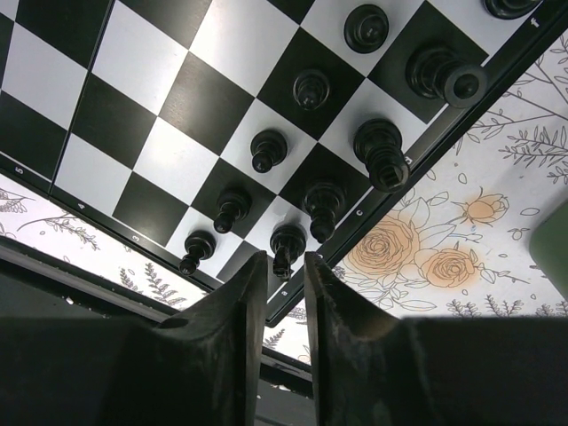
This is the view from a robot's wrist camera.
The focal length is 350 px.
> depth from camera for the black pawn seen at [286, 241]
0.165 m
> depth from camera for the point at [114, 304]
0.237 m
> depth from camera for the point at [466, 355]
0.031 m
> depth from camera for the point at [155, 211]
0.175 m
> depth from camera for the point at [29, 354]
0.032 m
